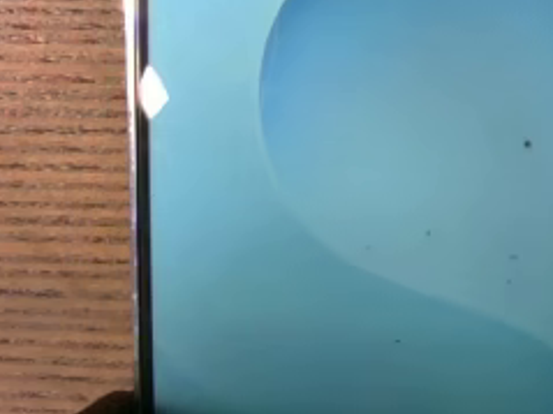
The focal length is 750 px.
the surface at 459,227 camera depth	3.3 inches
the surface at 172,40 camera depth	3.4 inches
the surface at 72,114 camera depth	4.0 inches
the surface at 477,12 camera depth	3.1 inches
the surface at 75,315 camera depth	4.2 inches
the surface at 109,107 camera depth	3.9 inches
